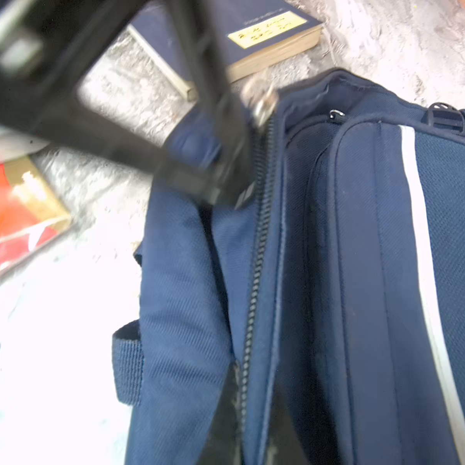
How far the fingers are from the bag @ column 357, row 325?
A. 50 millimeters B. 180 millimeters C. 95 millimeters
A
